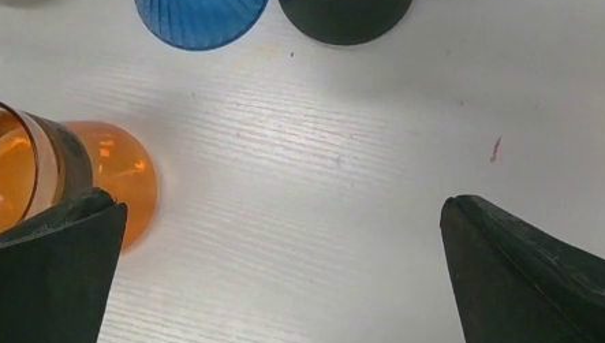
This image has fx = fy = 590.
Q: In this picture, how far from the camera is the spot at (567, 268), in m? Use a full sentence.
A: The distance from the camera to the spot at (567, 268) is 0.096 m.
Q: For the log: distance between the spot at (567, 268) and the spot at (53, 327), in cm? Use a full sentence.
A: Between the spot at (567, 268) and the spot at (53, 327), the distance is 9.0 cm.
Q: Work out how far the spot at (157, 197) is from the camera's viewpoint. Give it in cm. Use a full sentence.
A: Seen from the camera, the spot at (157, 197) lies at a depth of 37.9 cm.
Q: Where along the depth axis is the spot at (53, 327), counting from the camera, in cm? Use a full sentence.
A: In this image, the depth of the spot at (53, 327) is roughly 11.0 cm.
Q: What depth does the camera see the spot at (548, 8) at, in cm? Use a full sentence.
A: The spot at (548, 8) is at a depth of 36.3 cm.
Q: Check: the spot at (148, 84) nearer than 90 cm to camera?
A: Yep.
